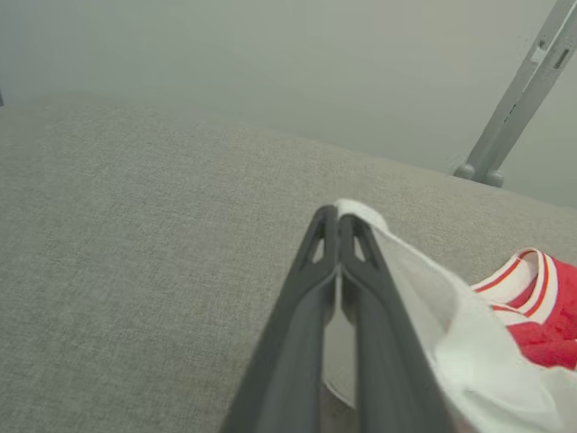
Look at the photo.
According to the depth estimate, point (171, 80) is sixty-nine centimetres from the camera.
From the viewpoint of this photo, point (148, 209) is twenty-six centimetres away.
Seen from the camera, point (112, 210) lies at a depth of twenty-six centimetres.
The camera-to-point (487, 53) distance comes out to fifty-eight centimetres.
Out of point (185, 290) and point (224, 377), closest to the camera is point (224, 377).
